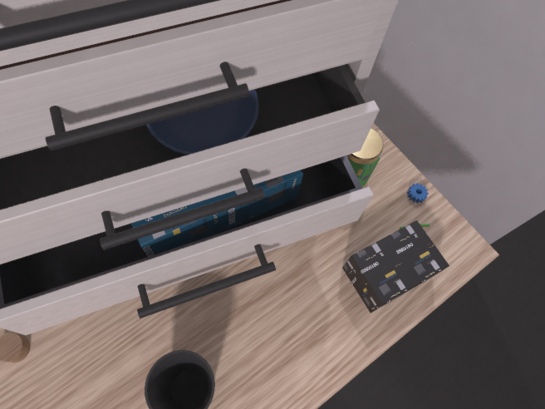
In camera coordinates, the box at (x=394, y=266) has a depth of 624 mm.
Relative to the camera, the cylinder at (x=12, y=347) sits at a depth of 589 mm.
Of the gear at (x=415, y=195) and the cup at (x=179, y=387), the one in front from the camera's view is the cup.
In camera coordinates, the point at (x=239, y=110) has a depth of 513 mm.
In the depth comparison of the point at (x=431, y=244) and the point at (x=125, y=252), the closer one is the point at (x=125, y=252).
The distance between the camera and the point at (x=3, y=285) comes out to 469 mm.
The distance from the camera to the point at (x=41, y=261) is 541 mm.
